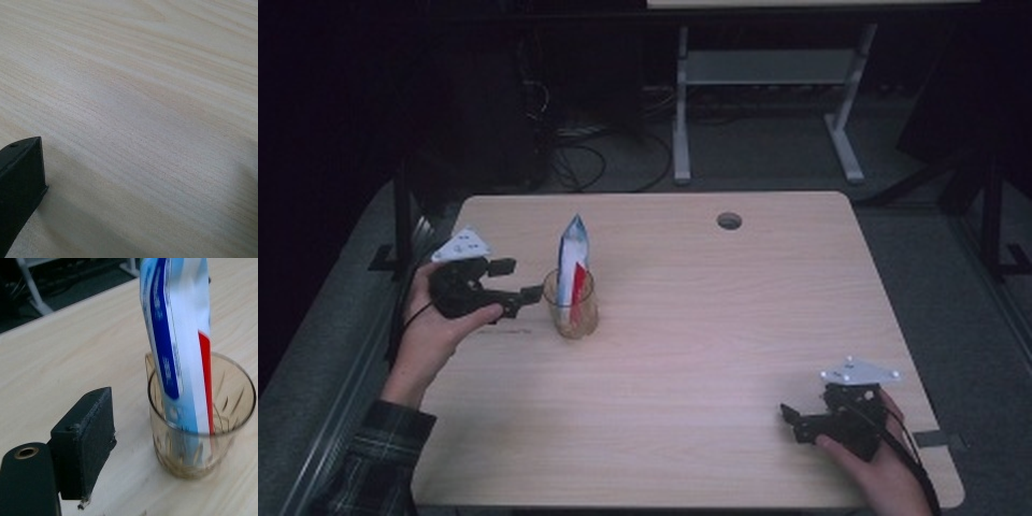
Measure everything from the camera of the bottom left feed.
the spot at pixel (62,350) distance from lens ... 14 inches
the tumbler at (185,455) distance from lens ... 7 inches
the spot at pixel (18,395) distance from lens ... 12 inches
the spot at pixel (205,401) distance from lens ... 6 inches
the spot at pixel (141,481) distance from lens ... 9 inches
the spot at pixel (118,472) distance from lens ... 9 inches
